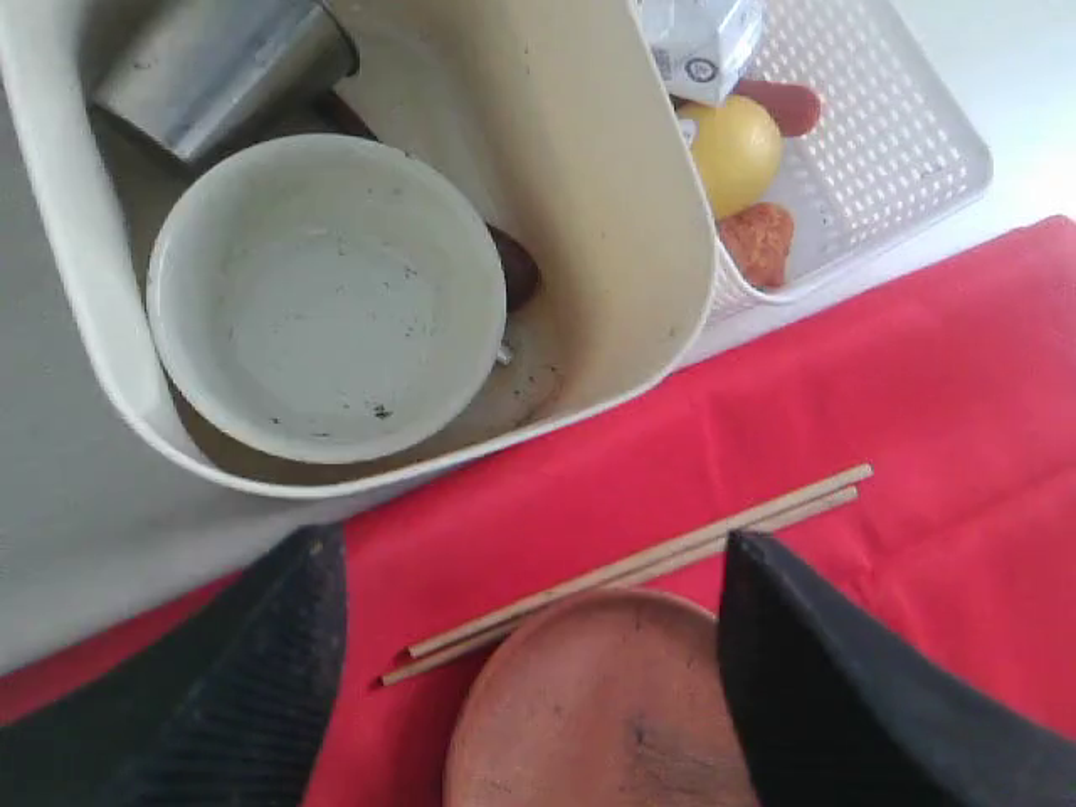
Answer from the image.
the pale bowl, width
Report lengths in centimetres. Number only.

13.3

Which is the far one, the dark spoon or the steel cup?

dark spoon

